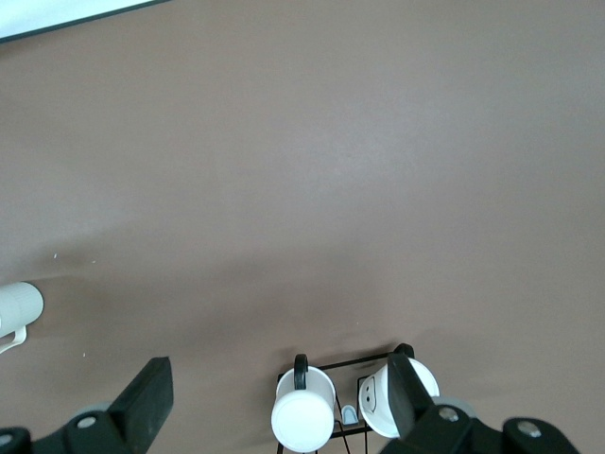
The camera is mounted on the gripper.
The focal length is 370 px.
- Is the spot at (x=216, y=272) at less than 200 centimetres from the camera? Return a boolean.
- true
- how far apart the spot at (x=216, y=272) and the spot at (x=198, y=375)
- 19.2 centimetres
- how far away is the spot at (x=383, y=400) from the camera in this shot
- 50.9 centimetres
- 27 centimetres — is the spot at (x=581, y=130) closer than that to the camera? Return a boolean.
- false
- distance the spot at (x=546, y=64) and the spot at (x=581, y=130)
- 12.2 centimetres
